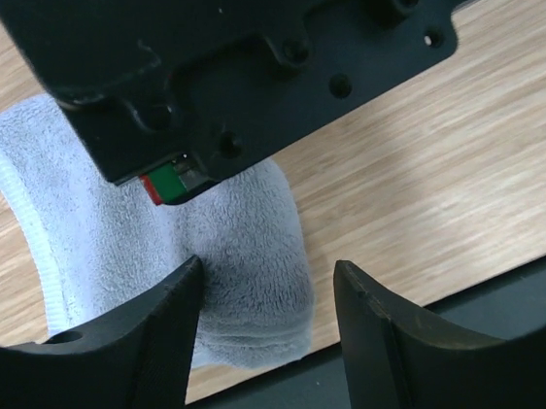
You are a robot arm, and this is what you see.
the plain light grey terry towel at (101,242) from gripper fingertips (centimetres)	7.9
